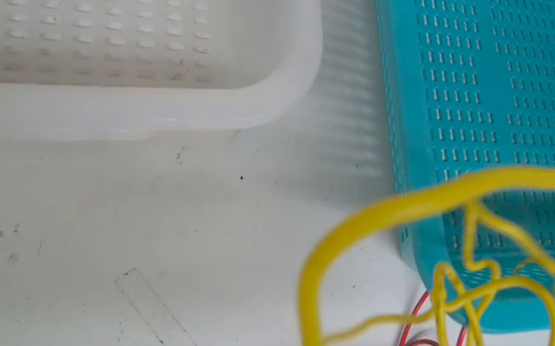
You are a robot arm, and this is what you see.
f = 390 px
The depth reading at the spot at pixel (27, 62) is 26.1cm.
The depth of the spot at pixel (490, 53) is 29.8cm.
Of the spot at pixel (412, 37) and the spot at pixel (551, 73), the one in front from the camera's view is the spot at pixel (412, 37).
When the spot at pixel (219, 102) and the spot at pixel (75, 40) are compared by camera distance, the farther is the spot at pixel (75, 40).
